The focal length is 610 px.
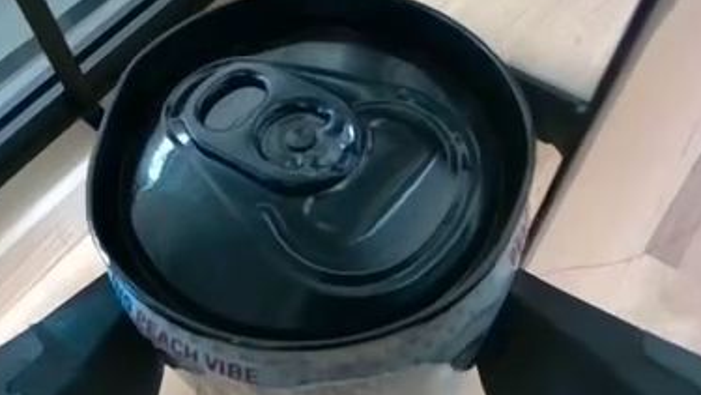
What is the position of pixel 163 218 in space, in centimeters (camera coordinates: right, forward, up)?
(-2.6, 8.0, -0.3)

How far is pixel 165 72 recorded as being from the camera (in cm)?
9.1

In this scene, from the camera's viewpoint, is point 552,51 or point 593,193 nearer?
point 552,51

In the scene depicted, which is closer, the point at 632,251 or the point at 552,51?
the point at 552,51

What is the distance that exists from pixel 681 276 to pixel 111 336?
21.7 cm

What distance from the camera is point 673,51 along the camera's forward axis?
287 mm

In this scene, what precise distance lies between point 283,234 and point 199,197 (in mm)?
13

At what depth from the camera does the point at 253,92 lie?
3.41 inches

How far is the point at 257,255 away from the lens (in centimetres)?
7.6

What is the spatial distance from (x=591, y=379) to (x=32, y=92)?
26.3cm

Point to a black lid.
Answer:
[311, 206]

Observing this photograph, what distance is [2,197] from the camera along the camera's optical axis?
25.4cm

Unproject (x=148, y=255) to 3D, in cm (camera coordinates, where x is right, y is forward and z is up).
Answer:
(-2.7, 7.9, -0.8)

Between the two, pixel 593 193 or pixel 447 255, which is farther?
pixel 593 193

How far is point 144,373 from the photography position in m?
0.09

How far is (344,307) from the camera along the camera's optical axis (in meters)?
0.07

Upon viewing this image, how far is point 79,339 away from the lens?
6.8 cm

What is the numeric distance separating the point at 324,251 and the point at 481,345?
3.6 cm
